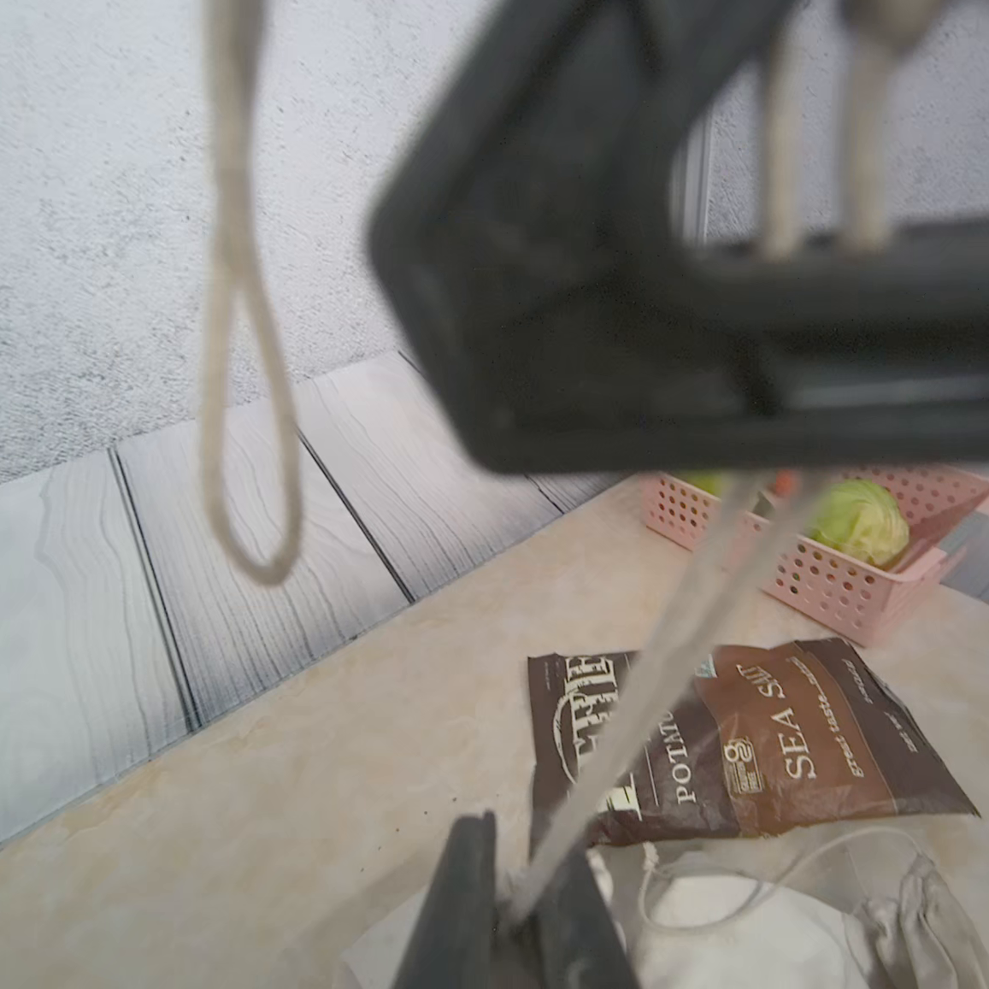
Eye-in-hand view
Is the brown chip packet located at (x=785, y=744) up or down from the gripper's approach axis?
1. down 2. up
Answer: 1
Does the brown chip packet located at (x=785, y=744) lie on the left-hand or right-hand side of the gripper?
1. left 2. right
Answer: 2
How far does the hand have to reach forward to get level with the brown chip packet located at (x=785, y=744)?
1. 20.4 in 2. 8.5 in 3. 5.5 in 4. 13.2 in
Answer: 2
